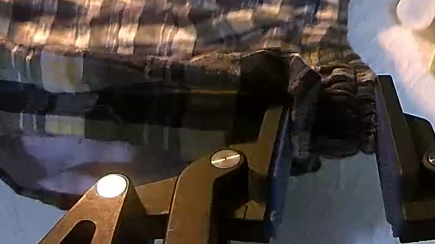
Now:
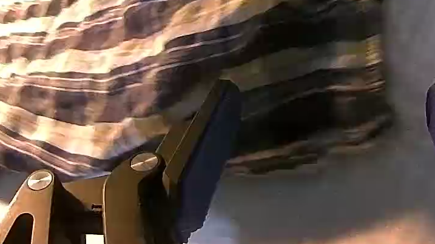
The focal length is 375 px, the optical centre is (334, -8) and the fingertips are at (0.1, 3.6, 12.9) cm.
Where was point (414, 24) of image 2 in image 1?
[359, 20]
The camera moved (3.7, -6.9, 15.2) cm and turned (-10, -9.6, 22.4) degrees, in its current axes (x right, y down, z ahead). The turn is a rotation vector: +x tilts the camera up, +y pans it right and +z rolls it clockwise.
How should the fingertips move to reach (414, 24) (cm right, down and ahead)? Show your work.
Match in image 1: (359, 20)
Lens distortion: small
With the camera's turn undone = (359, 20) rotated by (10, 9.6, -22.4) degrees = (418, -69)
Parallax in y = -69 - 24 = -93 px
Pixels from centre = -69 - (-8) = -61 px
Depth = (focal length * move down - pixels from centre * move ahead) / parallax = (375 * (-6.9) - (-61) * 15.2) / (-93) = (-2587.5 - (-927.2)) / (-93) = -1660.3 / (-93) = 17.9 cm
Right of the camera = (x - centre x) * depth / focal length = (414 - 334) * 17.9 / 375 = 3.8 cm
Down from the camera = (y - centre y) * depth / focal length = (24 - (-8)) * 17.9 / 375 = 1.5 cm
From the fingertips = (right, down, depth) - fingertips = (3.8, 1.5, 17.9) - (0.1, 3.6, 12.9) = (3.7, -2.1, 5.0) cm
If I closed now, would that point be between the fingertips? no
